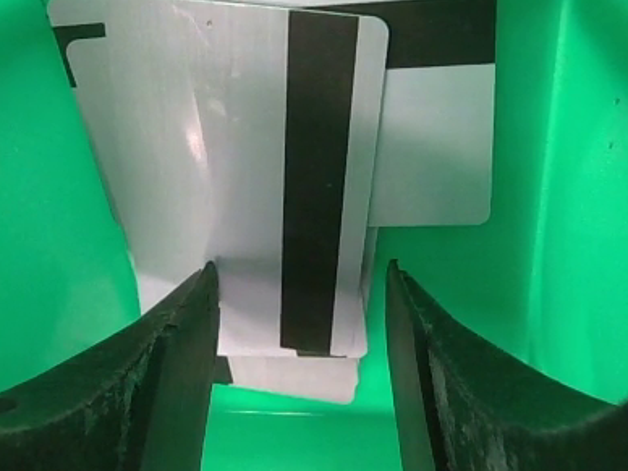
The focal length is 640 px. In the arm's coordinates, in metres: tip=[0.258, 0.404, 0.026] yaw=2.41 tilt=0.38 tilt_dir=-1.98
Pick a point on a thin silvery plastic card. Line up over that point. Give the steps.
Thin silvery plastic card: pixel (436, 148)
Going straight down, the gripper lands at: (302, 278)
Gap right in the picture ≈ 0.029 m
Gap up in the picture ≈ 0.035 m
Picture right, in the arm's axes = (cos(yaw), sin(yaw)) = (cos(2.41), sin(2.41)) = (-0.744, 0.668)
Picture up, in the arm's axes = (-sin(yaw), cos(yaw)) = (-0.668, -0.744)
Move = gap right · picture right + gap up · picture up = 0.029 · (-0.744, 0.668) + 0.035 · (-0.668, -0.744) = (-0.045, -0.007) m
Target = tip + move = (0.258, 0.404) + (-0.045, -0.007) = (0.213, 0.397) m
Distance to move = √((-0.045)² + (-0.007)²) = 0.046 m
Lined up already (within 0.02 m)? 0.046 ≥ 0.02, so no
